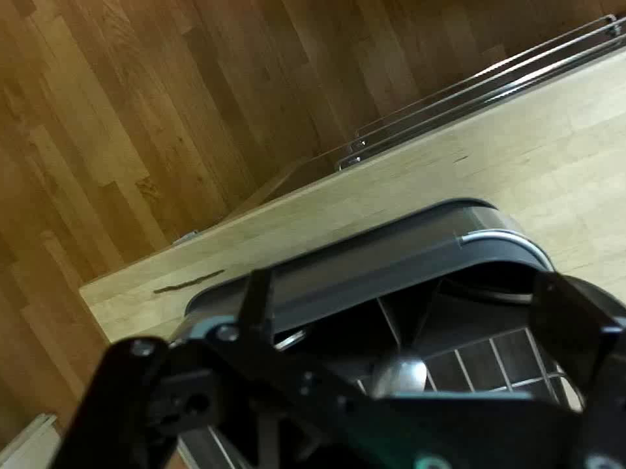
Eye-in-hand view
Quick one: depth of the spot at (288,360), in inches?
3.8 in

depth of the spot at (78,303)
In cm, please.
158.5 cm

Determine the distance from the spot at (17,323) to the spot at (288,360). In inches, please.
73.7 in

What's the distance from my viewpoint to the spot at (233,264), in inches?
18.6 in

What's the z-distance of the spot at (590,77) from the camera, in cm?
38.3 cm

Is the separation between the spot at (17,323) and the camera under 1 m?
No

